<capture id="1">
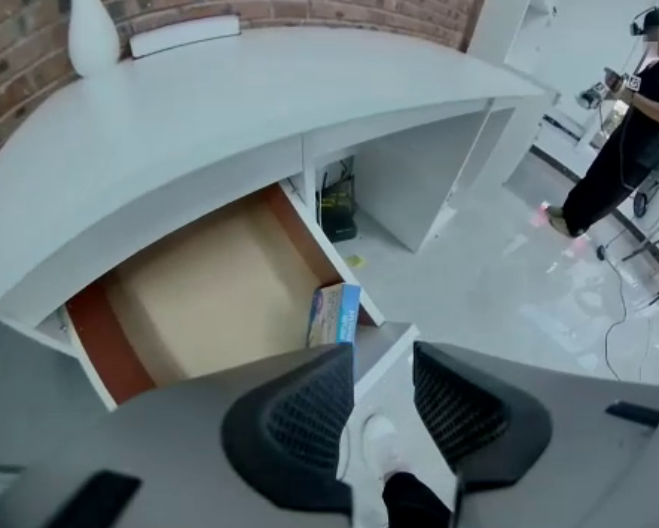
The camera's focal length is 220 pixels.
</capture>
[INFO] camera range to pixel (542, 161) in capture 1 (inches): 66
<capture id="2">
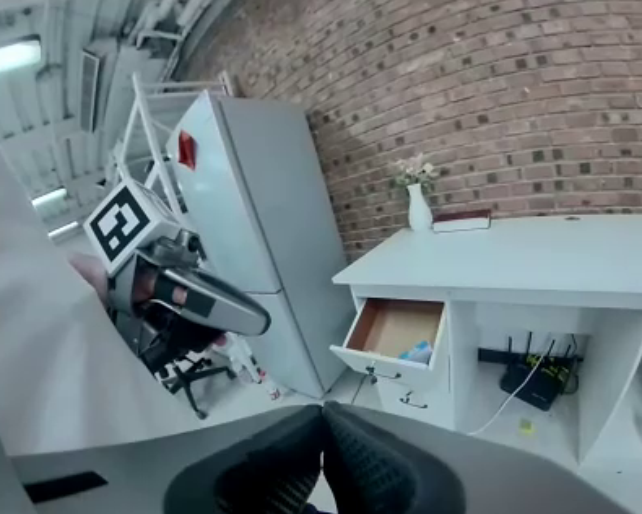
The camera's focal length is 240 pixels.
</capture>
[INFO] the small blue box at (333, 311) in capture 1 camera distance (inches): 10
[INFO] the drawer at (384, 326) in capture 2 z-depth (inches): 35
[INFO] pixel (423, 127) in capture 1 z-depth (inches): 24
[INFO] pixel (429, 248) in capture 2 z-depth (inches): 35
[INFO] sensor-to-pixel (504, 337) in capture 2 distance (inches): 41
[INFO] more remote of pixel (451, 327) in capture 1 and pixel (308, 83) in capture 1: pixel (451, 327) in capture 1
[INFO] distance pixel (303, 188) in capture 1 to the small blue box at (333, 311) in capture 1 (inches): 6
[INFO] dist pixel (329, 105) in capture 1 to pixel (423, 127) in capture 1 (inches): 23
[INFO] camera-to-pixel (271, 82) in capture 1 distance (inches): 9
